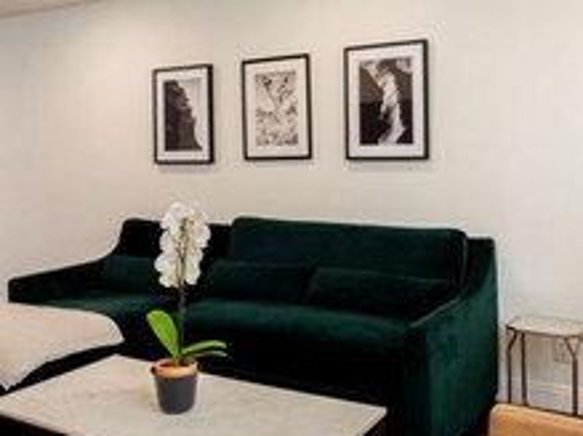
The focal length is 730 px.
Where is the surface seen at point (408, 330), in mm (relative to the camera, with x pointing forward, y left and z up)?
(2843, -449, -445)

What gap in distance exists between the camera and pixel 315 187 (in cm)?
444

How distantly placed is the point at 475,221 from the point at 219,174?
68.1 inches

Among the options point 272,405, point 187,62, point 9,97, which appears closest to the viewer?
point 272,405

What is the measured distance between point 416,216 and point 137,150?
2.15m

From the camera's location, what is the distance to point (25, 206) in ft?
19.0

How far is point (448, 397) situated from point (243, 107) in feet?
7.90

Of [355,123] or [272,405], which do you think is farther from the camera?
[355,123]

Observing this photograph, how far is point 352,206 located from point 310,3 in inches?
48.0

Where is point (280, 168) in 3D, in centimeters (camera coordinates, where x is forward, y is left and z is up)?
(458, 7, 30)

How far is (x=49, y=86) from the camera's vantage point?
18.4ft

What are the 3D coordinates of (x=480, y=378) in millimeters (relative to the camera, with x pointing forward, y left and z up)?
(3443, -881, -764)

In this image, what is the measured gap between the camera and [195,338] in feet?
11.9

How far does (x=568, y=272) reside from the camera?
369 cm

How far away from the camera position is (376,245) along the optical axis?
3.93 meters

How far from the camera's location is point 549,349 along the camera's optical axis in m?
3.74

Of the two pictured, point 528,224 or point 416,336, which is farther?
point 528,224

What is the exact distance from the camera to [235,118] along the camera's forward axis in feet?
15.5

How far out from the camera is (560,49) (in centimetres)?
370

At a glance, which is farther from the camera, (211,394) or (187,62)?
(187,62)

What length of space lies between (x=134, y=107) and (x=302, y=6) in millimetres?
1471

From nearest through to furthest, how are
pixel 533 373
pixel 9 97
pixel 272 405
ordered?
pixel 272 405
pixel 533 373
pixel 9 97

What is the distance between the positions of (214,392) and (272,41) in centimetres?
265
